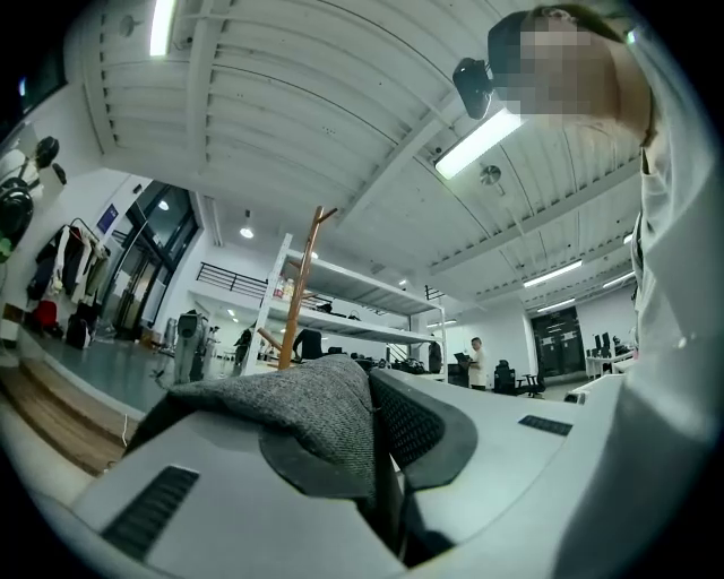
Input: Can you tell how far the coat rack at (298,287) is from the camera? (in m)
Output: Close to 0.521 meters.
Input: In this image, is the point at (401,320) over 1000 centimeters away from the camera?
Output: No
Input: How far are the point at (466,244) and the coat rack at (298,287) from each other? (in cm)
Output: About 276.3 centimeters apart.
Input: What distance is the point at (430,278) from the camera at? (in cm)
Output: I'd estimate 312.5 centimeters.
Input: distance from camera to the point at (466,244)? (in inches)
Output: Depth: 95.6 inches.
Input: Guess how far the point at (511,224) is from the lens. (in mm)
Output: About 1870 millimeters.
